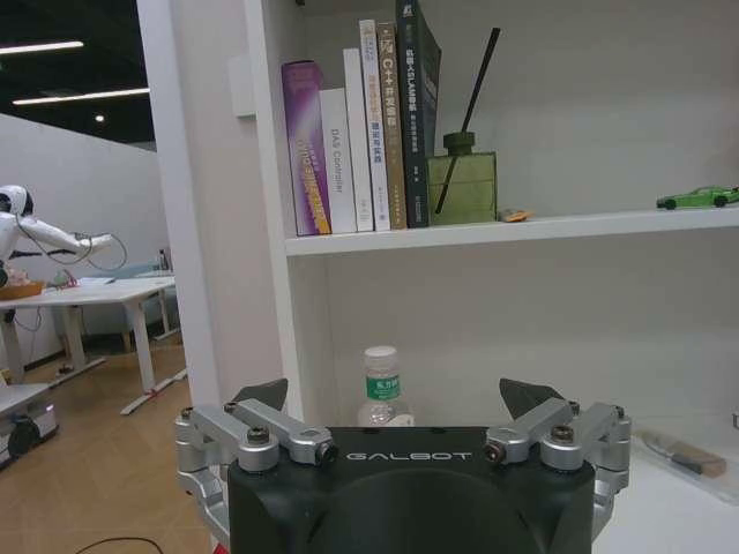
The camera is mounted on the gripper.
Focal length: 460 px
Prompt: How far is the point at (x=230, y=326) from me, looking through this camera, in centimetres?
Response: Somewhere near 78.8 centimetres.

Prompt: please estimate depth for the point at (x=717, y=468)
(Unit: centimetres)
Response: Its depth is about 58.3 centimetres.

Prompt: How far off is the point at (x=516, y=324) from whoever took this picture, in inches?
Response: About 29.2 inches from the camera.

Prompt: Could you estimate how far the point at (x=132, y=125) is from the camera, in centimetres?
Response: Looks like 536.3 centimetres.

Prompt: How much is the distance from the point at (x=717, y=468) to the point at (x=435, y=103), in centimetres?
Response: It comes to 62.4 centimetres.

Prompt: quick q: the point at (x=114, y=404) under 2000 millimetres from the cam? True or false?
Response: False.

